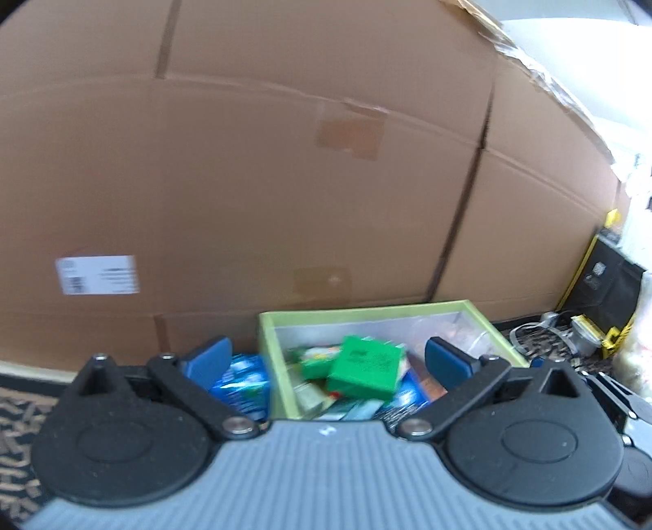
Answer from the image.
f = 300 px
**Question:** Give a pixel on a big cardboard box, and its distance along the optical axis in centimetres. Format: JSON
**Answer:** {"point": [285, 163], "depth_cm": 24.3}

**Question:** If you measured straight from point column 360, row 182 to point column 322, row 175 with a ruler, what would you get? Measure in centimetres. Format: JSON
**Answer:** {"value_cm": 4.0}

**Question:** How far off is the green box at pixel column 365, row 369 from whoever took this picture? Measure in centimetres. Format: JSON
**Answer:** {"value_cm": 28.1}

**Question:** Find the light green tray and give the pixel. Format: JSON
**Answer:** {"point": [366, 312]}

**Question:** What distance is point column 503, row 305 from the camera at? Measure in centimetres. Format: JSON
**Answer:** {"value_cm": 49.1}

